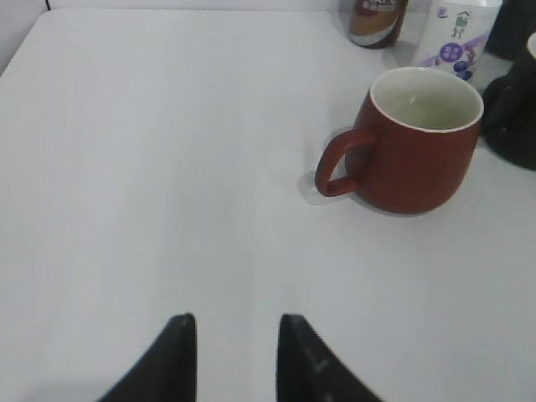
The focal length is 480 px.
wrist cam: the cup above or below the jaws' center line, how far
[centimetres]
1 centimeter up
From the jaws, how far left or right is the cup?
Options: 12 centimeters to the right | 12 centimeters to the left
12 centimeters to the right
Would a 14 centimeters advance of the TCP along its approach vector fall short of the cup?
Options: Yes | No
Yes
